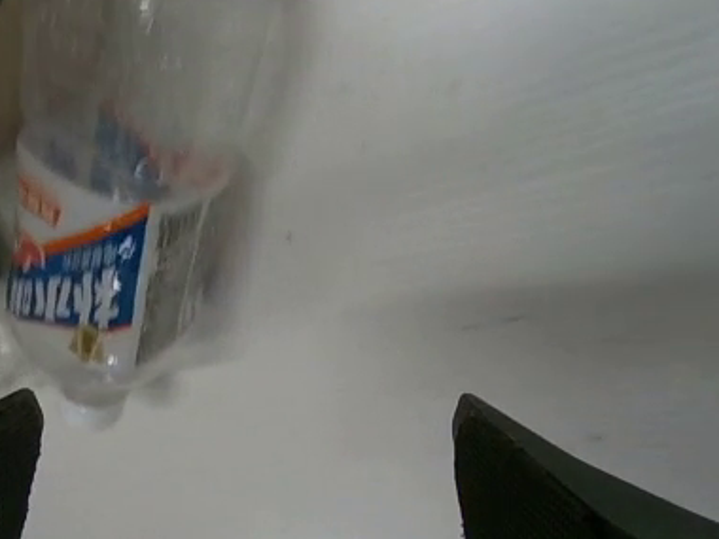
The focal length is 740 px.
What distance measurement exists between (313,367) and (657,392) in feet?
0.418

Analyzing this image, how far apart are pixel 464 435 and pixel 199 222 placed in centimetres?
14.6

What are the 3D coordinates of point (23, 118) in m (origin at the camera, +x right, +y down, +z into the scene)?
(-0.111, -0.050, 0.239)

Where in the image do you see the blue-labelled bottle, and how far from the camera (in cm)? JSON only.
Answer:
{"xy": [116, 222], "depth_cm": 22.9}

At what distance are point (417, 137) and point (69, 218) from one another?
0.116 metres

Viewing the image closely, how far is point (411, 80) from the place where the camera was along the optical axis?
244 millimetres

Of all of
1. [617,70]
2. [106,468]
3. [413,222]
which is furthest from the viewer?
[106,468]

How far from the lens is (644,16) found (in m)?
0.214

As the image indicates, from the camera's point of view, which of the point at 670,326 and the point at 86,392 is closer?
the point at 670,326

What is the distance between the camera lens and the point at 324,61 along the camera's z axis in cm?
25.2

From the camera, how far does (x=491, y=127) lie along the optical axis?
24.1cm

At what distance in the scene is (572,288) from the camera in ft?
0.824

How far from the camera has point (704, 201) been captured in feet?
0.743

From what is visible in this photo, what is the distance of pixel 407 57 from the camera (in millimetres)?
242

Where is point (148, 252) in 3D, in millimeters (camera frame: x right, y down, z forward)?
(-69, -6, 237)

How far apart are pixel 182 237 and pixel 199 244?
0.018 metres

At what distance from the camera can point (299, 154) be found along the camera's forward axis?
0.880 feet

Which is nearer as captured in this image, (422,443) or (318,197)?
(318,197)
